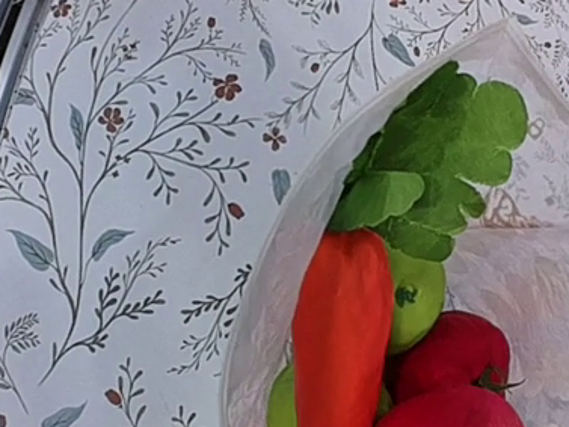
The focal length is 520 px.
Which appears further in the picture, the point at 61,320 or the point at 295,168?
the point at 295,168

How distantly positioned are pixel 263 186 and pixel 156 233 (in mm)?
72

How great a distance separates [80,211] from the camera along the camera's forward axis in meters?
0.287

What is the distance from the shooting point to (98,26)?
1.027 feet

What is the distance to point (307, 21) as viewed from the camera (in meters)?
0.354

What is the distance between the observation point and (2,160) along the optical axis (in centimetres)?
28.0

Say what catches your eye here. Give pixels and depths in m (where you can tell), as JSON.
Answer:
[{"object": "green apple", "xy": [417, 296]}, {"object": "carrot", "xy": [343, 374], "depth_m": 0.191}]

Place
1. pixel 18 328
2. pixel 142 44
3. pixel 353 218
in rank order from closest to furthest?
1. pixel 353 218
2. pixel 18 328
3. pixel 142 44

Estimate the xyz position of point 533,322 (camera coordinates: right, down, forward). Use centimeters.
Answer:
(18.9, 8.1, 35.3)

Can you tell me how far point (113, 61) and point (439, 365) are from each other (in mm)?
265

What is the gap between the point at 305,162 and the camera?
33.0 cm

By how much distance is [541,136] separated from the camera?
1.281ft

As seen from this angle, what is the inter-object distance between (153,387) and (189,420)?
2.9cm

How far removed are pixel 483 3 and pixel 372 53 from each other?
14.0 cm

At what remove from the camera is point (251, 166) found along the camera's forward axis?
1.049ft

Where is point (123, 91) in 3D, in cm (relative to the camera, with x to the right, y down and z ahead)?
(-10.2, -7.7, 30.8)

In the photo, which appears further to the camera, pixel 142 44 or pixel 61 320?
pixel 142 44

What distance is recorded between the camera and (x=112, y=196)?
0.293 meters
